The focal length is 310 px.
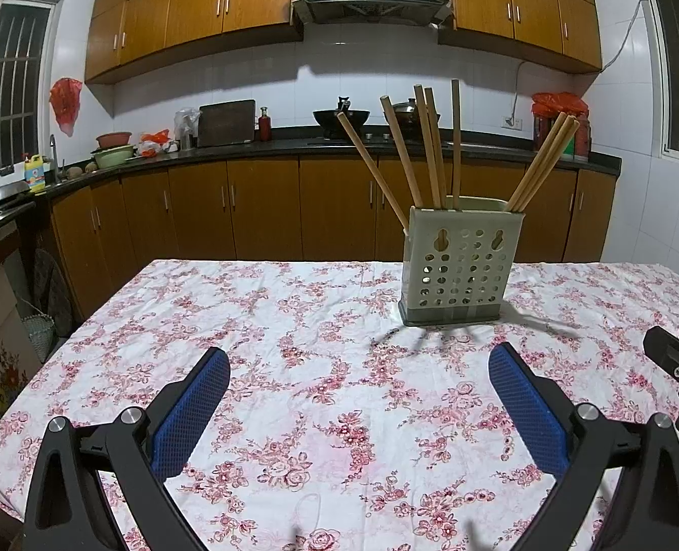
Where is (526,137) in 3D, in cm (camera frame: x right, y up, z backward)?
(133.8, 98.3, -179.4)

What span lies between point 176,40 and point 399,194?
1674 millimetres

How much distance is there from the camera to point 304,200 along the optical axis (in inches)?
60.19

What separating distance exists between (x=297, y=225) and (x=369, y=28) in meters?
1.41

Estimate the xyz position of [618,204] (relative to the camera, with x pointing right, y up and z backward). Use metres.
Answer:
(1.762, 0.422, -1.353)

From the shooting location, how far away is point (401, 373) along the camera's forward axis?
297 millimetres

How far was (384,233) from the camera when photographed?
1589 mm

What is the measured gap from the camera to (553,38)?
115.6 cm

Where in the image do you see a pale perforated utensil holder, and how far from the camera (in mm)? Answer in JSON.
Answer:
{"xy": [457, 264], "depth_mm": 333}

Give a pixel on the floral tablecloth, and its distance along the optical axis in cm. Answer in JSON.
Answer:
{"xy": [310, 334], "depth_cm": 35.8}

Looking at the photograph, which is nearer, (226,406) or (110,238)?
(226,406)

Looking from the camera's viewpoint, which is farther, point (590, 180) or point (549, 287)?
point (590, 180)

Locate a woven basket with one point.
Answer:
[40, 334]

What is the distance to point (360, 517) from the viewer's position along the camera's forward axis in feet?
0.54

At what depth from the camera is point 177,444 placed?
7.2 cm

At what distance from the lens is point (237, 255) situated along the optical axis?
1681mm

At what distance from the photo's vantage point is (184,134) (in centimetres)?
181.7

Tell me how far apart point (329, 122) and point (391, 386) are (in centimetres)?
156.6

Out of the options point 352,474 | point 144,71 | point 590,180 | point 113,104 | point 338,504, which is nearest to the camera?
point 338,504

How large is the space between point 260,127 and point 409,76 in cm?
103.0
